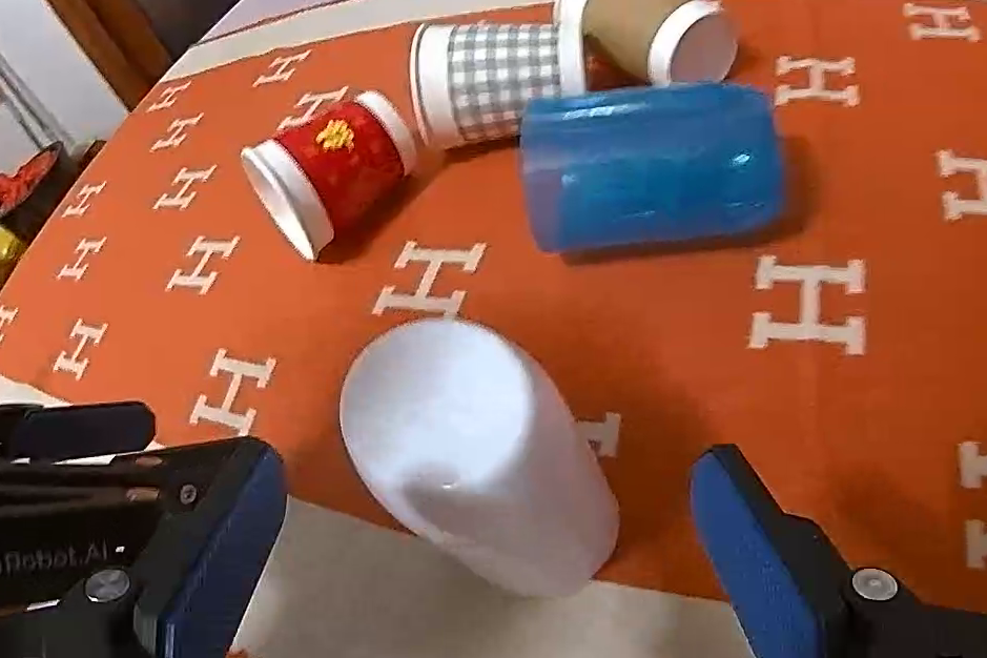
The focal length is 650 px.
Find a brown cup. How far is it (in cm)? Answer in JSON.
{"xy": [661, 32], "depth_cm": 31.0}
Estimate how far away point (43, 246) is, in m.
0.54
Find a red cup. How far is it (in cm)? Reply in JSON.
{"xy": [329, 169], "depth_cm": 32.9}
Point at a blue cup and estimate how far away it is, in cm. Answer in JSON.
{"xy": [644, 164], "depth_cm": 25.2}
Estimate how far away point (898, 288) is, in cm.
23.3
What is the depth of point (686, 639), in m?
0.19
